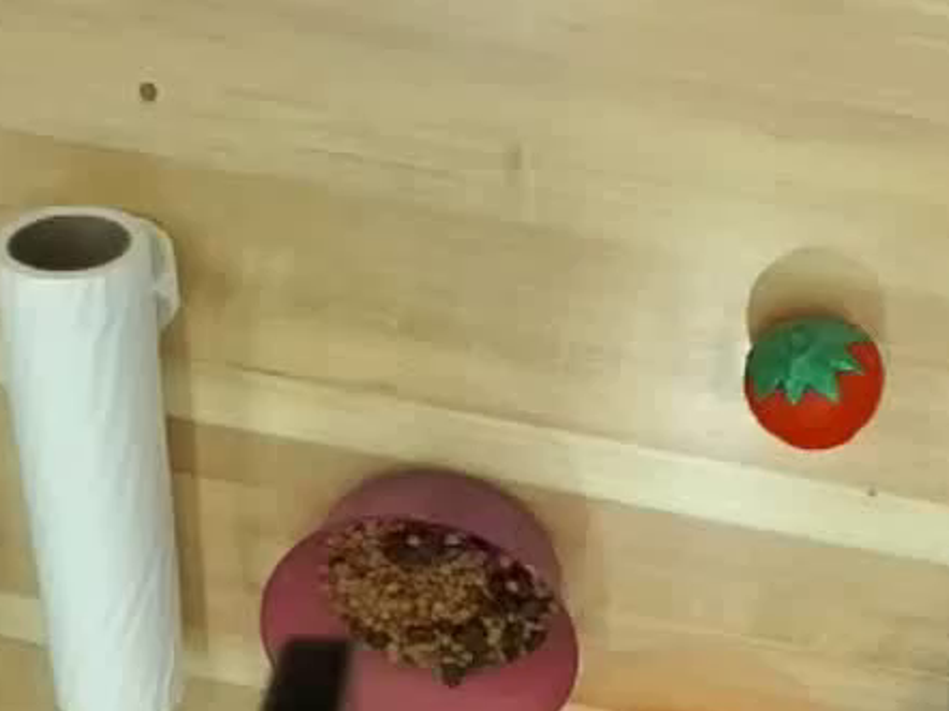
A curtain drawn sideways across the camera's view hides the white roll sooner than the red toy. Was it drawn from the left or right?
left
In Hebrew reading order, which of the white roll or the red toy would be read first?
the red toy
